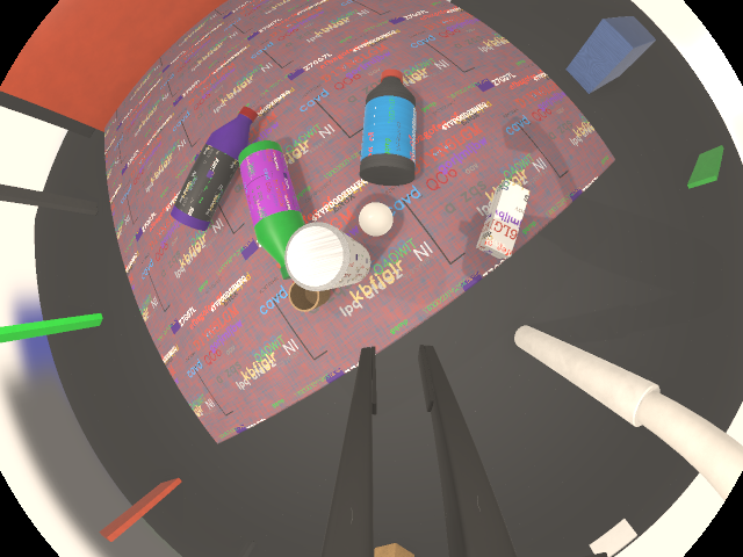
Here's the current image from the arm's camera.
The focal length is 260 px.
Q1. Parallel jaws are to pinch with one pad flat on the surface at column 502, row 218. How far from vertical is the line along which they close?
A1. ~1 deg

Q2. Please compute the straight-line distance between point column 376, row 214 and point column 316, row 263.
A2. ~0.116 m

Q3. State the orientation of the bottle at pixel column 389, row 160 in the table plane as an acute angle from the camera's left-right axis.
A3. ~86 deg

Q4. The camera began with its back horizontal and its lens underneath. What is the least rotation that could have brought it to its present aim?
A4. ~7 deg

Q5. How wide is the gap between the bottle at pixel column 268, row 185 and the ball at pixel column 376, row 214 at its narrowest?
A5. ~0.066 m

